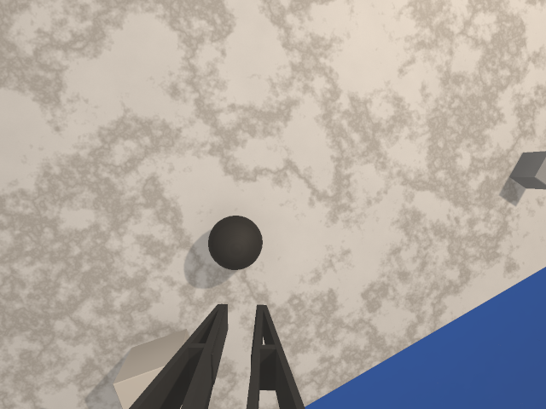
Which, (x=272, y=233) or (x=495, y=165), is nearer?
(x=272, y=233)

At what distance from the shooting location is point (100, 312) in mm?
251

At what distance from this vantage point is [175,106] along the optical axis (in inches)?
9.62

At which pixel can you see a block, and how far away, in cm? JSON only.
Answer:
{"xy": [146, 365], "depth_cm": 22.4}

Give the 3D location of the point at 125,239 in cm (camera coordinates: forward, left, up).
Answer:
(24.9, 12.0, -2.9)

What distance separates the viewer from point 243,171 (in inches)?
10.17

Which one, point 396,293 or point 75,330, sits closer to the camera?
point 75,330

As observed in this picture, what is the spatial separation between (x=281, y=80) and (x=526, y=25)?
0.796ft

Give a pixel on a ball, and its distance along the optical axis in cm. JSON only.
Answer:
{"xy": [235, 242], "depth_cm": 22.1}

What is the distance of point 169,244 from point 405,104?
0.24m

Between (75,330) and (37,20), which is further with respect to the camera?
(75,330)

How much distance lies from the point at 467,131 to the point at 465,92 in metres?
0.04

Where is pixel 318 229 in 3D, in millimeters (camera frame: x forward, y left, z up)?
(274, -41, -23)

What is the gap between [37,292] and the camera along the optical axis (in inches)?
9.54

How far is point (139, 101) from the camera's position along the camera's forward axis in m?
0.24

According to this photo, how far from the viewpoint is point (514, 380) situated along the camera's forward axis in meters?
1.10

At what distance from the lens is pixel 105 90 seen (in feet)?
0.77

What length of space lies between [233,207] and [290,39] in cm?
14.8

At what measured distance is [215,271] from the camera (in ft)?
0.86
